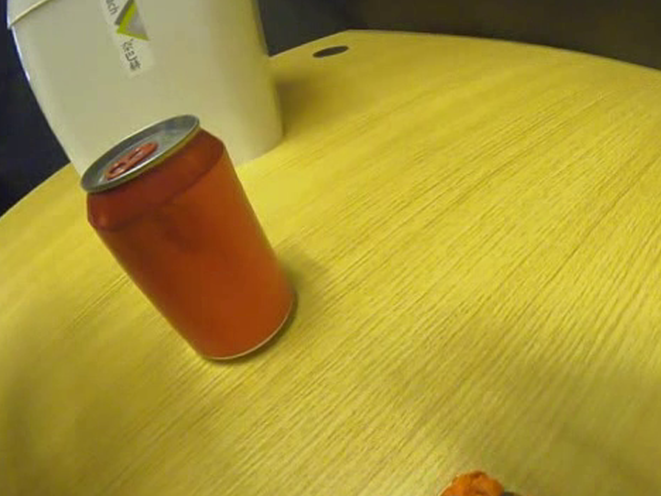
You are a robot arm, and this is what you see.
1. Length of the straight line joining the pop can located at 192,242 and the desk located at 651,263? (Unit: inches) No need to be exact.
8 in
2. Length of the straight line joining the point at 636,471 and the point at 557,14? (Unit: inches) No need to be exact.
20 in
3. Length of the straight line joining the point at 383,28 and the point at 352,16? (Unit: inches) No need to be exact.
2 in
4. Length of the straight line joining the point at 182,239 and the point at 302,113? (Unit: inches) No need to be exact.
11 in
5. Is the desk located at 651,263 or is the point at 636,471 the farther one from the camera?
the desk located at 651,263
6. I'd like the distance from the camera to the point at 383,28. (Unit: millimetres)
639 mm
